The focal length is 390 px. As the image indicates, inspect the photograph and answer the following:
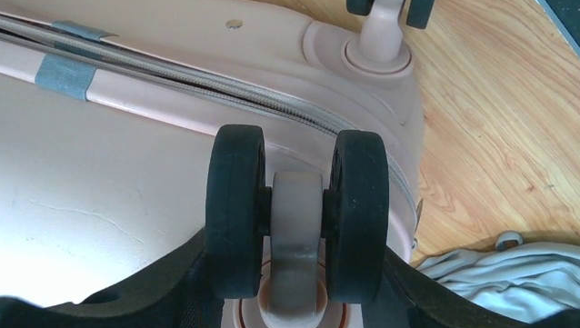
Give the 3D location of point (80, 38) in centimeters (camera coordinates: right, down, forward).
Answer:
(-11.8, -7.0, 22.7)

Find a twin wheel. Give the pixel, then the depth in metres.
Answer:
(358, 218), 0.099 metres

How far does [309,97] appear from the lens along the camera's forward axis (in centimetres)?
19.3

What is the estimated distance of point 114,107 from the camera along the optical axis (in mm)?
202

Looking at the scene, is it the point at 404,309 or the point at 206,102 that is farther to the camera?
the point at 206,102

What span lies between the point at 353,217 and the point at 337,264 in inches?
0.54

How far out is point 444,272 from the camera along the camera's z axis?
0.451 m

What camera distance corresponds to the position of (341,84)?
8.05 inches

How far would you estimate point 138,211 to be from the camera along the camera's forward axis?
17.8 cm

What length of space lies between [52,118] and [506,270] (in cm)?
41.9

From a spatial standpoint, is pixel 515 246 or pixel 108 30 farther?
pixel 515 246

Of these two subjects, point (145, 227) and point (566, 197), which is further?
point (566, 197)

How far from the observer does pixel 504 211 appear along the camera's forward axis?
0.380 metres

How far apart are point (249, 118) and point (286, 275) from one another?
89 millimetres

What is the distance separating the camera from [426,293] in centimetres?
8.4

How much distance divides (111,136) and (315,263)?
0.429 feet

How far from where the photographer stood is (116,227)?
0.584ft

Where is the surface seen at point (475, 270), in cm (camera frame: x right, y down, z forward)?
(20.3, 11.6, 41.4)
